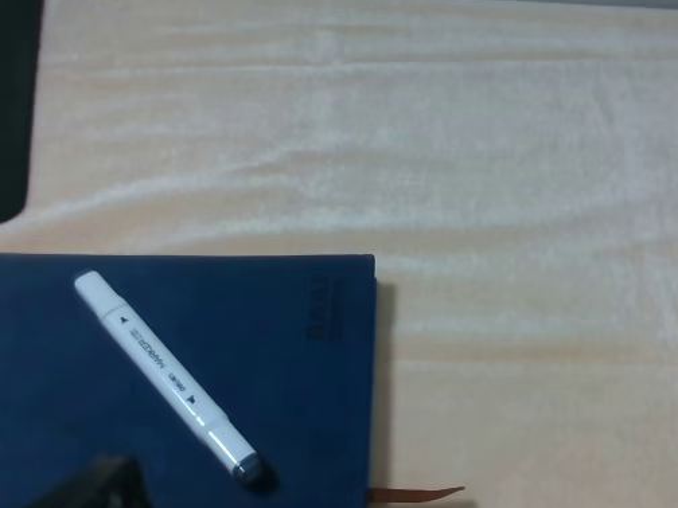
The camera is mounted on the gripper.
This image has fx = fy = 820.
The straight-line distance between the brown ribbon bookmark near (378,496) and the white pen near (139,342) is 5.4 in.
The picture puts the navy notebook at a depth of 16.4 in.
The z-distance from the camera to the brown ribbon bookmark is 14.6 in.
